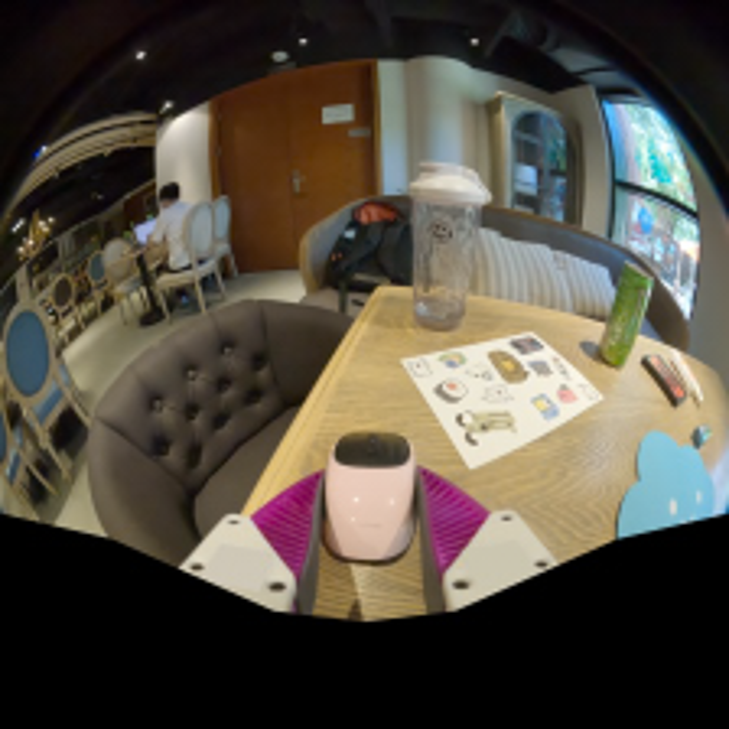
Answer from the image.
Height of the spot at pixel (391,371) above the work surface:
0.0 in
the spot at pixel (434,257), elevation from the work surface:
4.0 in
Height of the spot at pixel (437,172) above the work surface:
8.2 in
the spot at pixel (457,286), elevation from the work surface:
2.6 in
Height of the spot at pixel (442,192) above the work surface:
7.2 in
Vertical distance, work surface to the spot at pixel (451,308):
1.4 in
